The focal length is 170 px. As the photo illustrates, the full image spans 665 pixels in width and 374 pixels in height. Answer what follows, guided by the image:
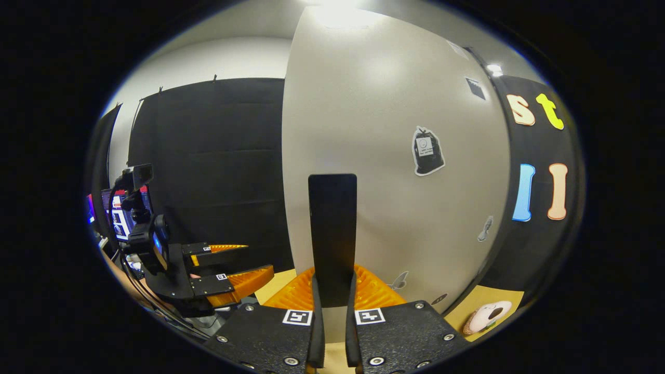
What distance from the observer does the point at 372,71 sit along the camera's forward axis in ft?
0.40

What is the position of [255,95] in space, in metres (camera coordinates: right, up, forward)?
(-0.270, 0.376, 0.441)

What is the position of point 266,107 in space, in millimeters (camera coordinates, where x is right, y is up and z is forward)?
(-232, 331, 477)

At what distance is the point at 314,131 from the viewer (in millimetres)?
136

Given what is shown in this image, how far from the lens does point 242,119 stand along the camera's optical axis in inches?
17.63

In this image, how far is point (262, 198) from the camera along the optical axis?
0.51m

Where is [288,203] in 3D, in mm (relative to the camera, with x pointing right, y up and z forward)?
(-38, -12, 136)

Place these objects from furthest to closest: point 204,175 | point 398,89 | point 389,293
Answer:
point 204,175, point 398,89, point 389,293

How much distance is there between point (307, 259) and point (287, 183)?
8.0 centimetres

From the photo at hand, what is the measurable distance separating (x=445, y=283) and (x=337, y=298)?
116mm

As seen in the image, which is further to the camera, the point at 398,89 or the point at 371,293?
the point at 398,89

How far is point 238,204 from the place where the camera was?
474 mm

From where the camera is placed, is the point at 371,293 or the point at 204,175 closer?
the point at 371,293

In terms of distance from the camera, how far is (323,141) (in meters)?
0.14

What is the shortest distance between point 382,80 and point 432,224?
16.0cm

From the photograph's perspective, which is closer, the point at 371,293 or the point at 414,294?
the point at 371,293

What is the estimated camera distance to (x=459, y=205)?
114 millimetres

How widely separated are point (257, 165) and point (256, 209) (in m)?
0.16

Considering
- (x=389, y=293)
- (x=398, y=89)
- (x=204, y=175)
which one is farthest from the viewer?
(x=204, y=175)

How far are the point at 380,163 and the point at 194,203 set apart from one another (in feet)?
1.84

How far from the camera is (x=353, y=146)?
5.33 inches

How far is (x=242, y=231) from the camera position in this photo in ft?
1.55

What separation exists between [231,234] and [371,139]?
0.53m
